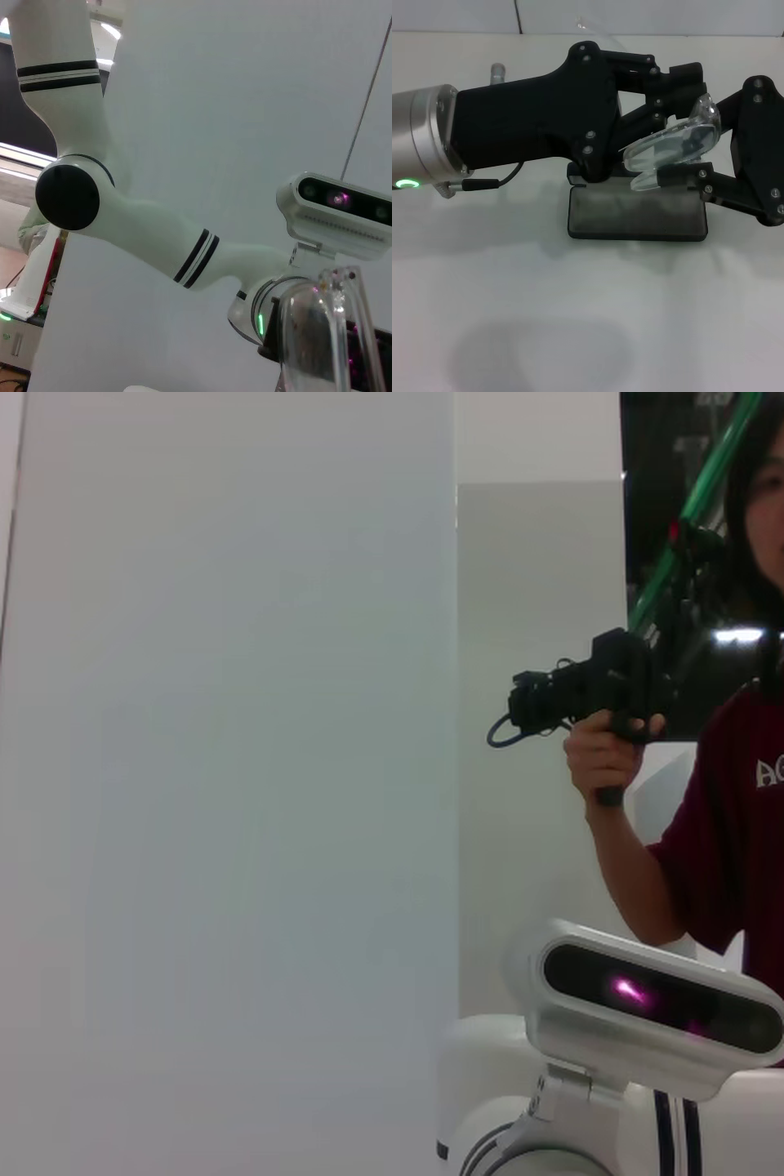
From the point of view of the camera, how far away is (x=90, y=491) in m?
0.885

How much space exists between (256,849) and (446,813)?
162 millimetres

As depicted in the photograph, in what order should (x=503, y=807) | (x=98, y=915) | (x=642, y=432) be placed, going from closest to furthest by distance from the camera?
(x=98, y=915)
(x=503, y=807)
(x=642, y=432)

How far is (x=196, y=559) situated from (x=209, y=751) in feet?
0.580

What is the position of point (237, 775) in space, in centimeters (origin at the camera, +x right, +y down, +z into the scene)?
(-12.9, -0.8, 83.1)

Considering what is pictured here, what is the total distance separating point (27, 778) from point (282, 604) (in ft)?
0.856

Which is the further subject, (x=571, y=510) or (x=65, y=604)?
(x=571, y=510)

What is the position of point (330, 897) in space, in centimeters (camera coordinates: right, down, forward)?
(-5.0, 9.3, 81.1)

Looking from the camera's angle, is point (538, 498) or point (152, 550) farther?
point (538, 498)

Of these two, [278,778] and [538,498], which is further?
[538,498]

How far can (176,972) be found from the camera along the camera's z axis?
789 mm

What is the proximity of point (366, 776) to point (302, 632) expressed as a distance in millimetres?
140

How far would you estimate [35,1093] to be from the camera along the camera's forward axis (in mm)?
760

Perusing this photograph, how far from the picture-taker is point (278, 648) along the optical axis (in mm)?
860

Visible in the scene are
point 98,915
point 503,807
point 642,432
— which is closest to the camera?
point 98,915

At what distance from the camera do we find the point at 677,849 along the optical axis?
3.709ft

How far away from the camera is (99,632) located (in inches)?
33.63

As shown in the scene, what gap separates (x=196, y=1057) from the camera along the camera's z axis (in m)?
0.775

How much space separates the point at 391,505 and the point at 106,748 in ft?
1.089

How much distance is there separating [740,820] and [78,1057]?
0.713m

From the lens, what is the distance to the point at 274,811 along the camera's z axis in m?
0.826

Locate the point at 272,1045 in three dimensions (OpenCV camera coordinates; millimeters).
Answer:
(-94, 206, 781)

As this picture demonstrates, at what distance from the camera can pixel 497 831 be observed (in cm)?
191.3
